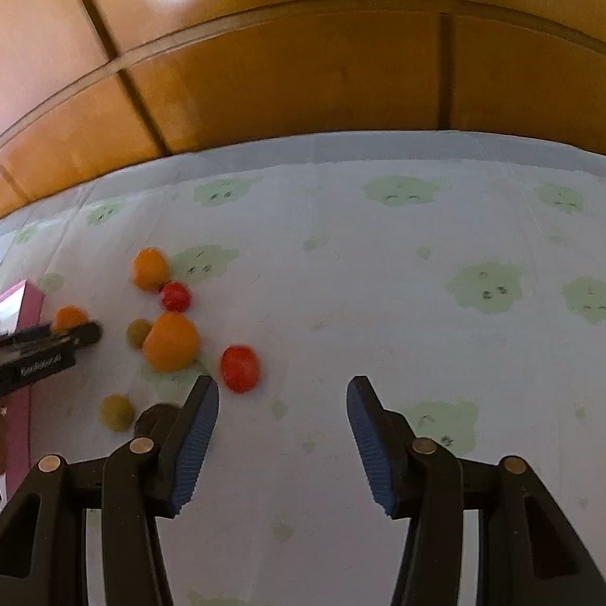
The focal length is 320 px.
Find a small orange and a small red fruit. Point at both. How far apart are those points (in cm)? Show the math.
Small orange: pixel (170, 348), depth ≈ 20.1 cm
Small red fruit: pixel (240, 362), depth ≈ 19.4 cm
Gap across the image ≈ 4.8 cm
Depth gap = 20.1 - 19.4 = 0.7 cm
Distance = √(gap across the image² + depth gap²) = √(4.8² + 0.7²) = 4.9 cm
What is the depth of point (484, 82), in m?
0.255
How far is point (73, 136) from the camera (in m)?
0.378
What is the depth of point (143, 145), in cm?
40.0
